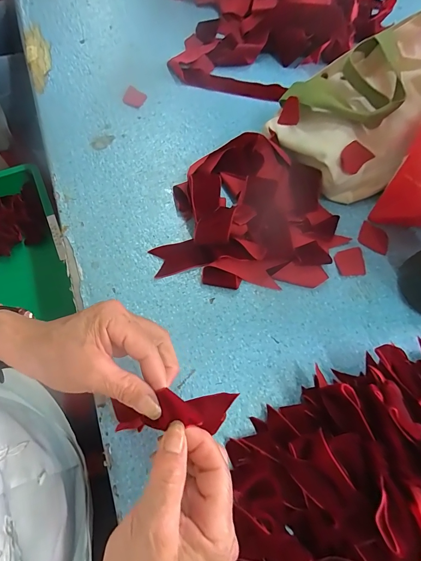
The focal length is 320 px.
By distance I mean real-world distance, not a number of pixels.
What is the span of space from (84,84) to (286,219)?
396mm

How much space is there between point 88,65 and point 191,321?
474mm

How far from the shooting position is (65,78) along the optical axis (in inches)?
18.89

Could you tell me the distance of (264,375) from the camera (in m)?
0.339

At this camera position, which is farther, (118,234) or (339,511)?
(118,234)

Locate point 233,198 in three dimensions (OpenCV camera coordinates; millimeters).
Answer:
(22, -107, 416)

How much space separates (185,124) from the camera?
1.542ft

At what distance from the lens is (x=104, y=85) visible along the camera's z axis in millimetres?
490

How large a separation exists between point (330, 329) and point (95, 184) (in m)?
0.337

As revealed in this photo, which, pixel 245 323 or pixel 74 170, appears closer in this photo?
pixel 245 323

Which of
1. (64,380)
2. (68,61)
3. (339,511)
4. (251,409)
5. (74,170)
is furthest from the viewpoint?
(68,61)

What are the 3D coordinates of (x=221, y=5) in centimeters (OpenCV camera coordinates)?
(1.1, -51.7, 59.3)

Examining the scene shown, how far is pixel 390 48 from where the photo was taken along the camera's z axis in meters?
0.433

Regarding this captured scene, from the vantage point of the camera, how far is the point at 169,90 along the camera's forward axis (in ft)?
1.630

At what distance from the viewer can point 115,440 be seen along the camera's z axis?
0.286 meters

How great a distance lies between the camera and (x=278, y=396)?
0.333 meters

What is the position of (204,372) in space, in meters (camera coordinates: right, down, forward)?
(-0.012, 0.093, 0.329)

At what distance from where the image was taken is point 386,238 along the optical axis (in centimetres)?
43.5

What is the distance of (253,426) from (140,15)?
27.77 inches

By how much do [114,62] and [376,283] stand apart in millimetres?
532

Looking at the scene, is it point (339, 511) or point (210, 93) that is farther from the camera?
point (210, 93)

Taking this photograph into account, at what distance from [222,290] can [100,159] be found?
0.823ft

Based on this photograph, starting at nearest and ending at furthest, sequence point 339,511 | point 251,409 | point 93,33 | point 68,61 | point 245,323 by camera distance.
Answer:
point 339,511, point 251,409, point 245,323, point 68,61, point 93,33
